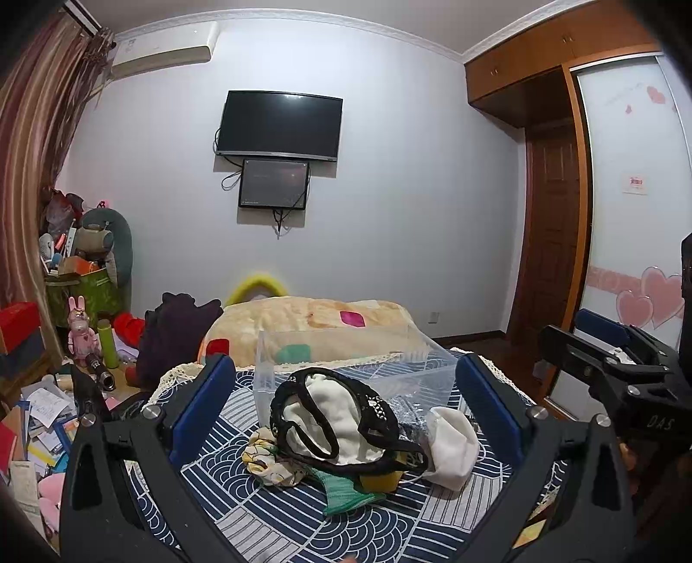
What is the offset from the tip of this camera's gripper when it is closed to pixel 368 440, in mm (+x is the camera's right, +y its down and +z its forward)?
(18, 97, 60)

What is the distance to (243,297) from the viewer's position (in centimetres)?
155.9

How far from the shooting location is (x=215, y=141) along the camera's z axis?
1324 millimetres

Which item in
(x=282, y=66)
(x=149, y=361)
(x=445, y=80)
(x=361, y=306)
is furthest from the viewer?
(x=445, y=80)

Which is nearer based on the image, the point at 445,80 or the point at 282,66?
the point at 282,66

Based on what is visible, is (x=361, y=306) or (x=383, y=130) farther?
(x=383, y=130)

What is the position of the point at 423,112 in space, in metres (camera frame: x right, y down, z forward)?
(0.566, -1.228, 1.619)

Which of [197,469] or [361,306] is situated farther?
[361,306]

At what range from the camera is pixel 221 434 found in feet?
0.840

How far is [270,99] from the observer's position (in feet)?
4.231

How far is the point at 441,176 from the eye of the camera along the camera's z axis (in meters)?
1.758

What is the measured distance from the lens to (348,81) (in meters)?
1.440

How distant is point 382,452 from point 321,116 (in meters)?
1.672

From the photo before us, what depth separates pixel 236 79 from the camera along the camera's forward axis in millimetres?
1247

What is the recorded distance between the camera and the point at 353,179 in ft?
5.272

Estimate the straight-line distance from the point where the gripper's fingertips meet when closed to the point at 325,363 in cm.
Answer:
31.5

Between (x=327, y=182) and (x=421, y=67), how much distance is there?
4.158ft

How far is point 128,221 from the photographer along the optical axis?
125.6 centimetres

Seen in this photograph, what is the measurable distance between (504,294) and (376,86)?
81.69 inches

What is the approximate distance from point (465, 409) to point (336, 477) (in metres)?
0.212

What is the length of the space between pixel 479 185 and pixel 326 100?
1343 millimetres

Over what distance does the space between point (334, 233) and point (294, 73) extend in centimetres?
114.2

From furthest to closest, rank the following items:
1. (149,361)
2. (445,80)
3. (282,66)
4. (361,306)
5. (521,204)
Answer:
(521,204)
(445,80)
(282,66)
(361,306)
(149,361)

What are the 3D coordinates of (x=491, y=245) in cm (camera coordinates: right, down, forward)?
(122.7, -29.5, 201.1)

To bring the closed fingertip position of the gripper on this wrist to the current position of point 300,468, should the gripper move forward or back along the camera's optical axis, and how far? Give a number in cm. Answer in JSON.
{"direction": "forward", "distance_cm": 7.8}

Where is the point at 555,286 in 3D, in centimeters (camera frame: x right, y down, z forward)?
(165.6, 5.0, 163.1)

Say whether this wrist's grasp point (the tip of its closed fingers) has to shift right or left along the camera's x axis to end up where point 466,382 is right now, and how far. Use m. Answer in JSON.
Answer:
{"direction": "right", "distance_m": 0.051}
